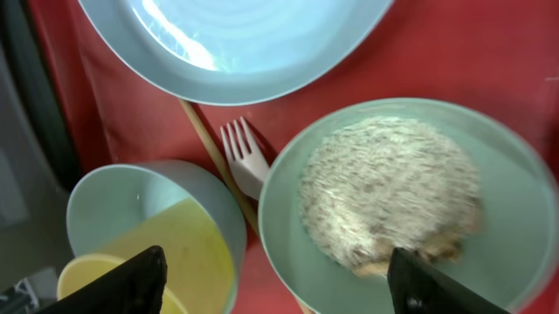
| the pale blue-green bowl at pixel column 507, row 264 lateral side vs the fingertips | right |
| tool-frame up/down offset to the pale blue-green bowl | down by 0.026 metres |
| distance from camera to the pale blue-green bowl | 0.126 metres |
